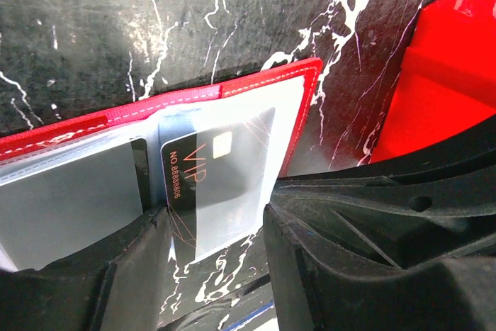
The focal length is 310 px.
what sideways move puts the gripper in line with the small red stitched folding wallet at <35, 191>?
Roughly 58 mm to the left for the small red stitched folding wallet at <35, 191>.
